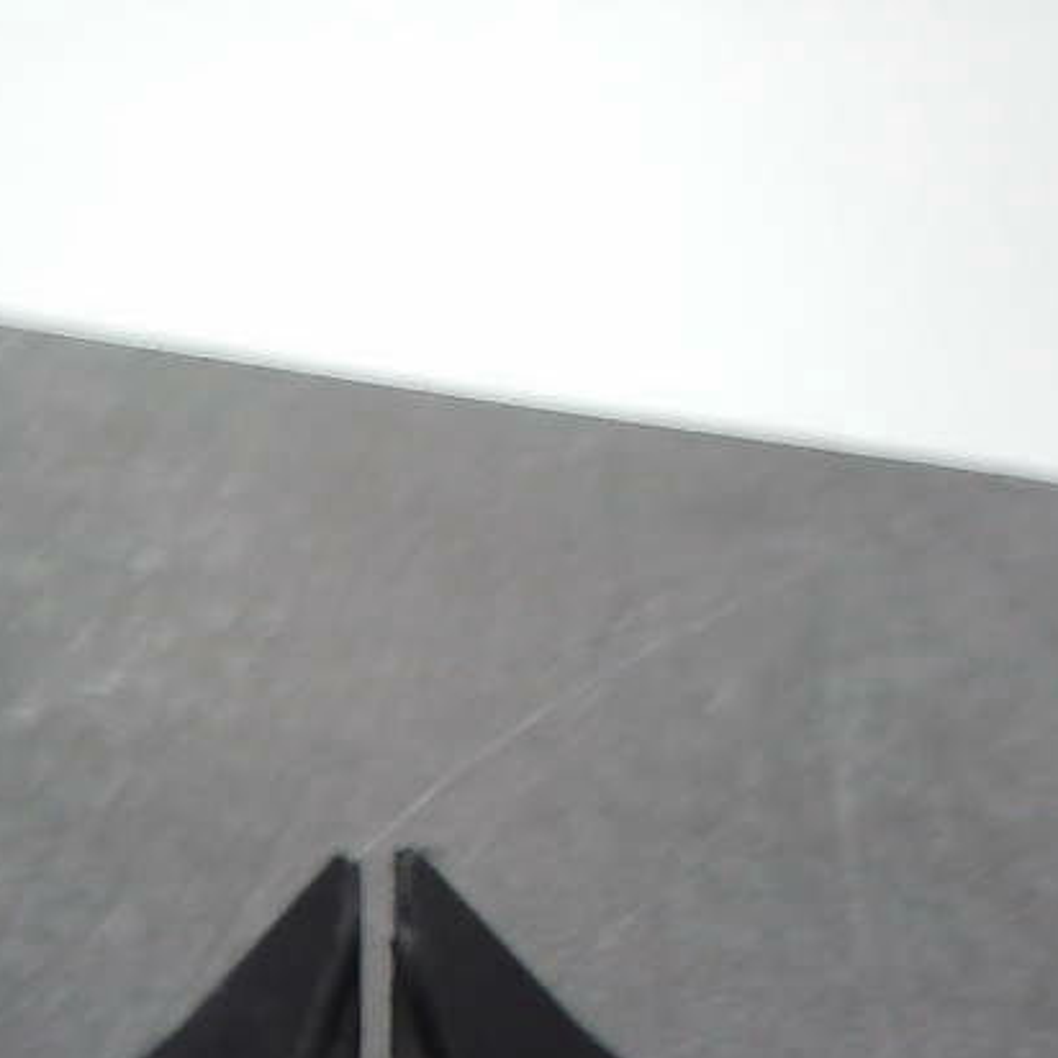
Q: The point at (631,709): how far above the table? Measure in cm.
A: 0.0 cm.
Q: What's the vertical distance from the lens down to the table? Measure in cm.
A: 22.4 cm.
